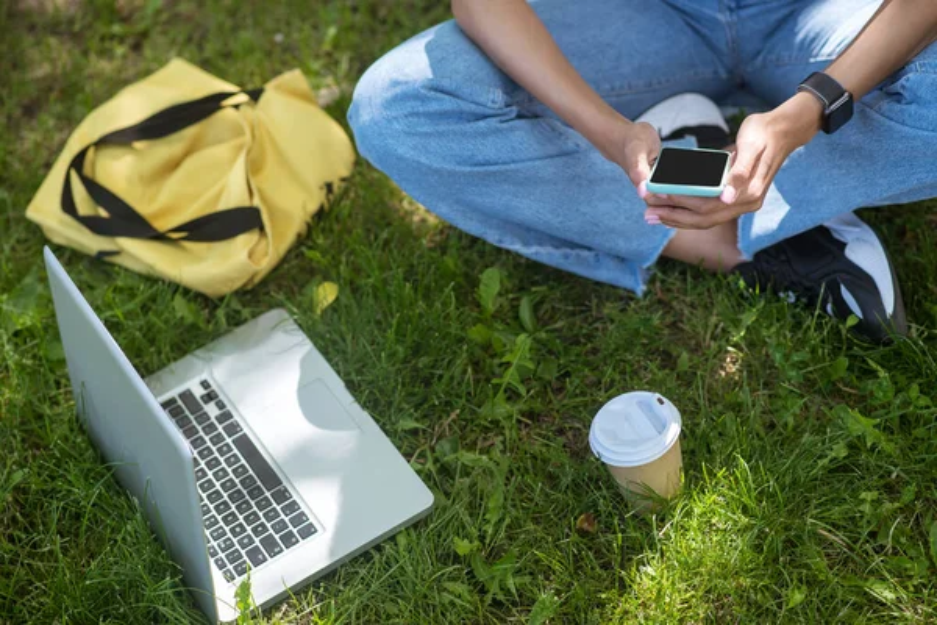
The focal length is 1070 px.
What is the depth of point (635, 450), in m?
2.07
